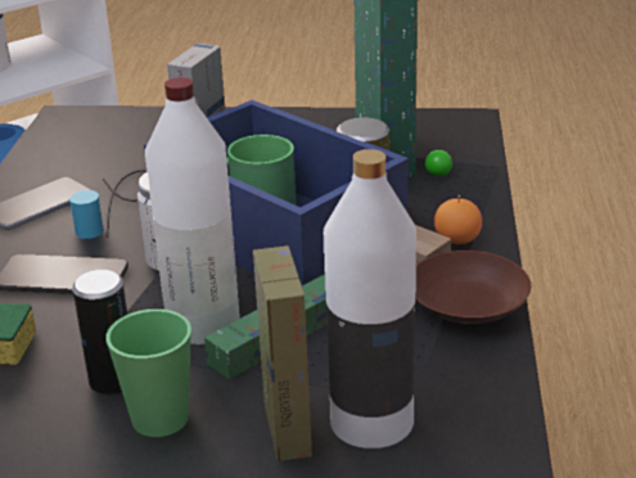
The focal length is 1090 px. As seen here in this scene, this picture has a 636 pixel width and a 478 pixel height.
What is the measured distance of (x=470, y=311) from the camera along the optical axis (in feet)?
4.318

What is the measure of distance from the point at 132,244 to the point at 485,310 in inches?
19.39

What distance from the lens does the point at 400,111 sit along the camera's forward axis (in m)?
1.576

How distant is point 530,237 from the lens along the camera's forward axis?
2.804m

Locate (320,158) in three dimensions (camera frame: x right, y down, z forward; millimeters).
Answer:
(4, -113, 1528)

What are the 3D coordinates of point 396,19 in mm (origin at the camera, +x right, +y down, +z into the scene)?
(109, -304, 1506)

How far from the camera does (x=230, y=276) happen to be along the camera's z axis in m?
1.268

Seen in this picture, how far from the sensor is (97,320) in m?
1.154

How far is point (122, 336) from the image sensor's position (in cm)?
114.1

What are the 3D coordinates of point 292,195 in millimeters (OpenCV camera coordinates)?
(-36, -60, 1529)

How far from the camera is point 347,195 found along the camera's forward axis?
3.317 feet

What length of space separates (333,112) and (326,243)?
2.801 feet

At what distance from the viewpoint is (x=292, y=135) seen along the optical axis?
1.552 meters

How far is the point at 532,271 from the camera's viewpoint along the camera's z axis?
2.660 m

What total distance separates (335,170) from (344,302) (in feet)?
1.650

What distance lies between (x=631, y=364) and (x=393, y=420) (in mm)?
1363

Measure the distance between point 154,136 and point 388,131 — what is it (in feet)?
1.451
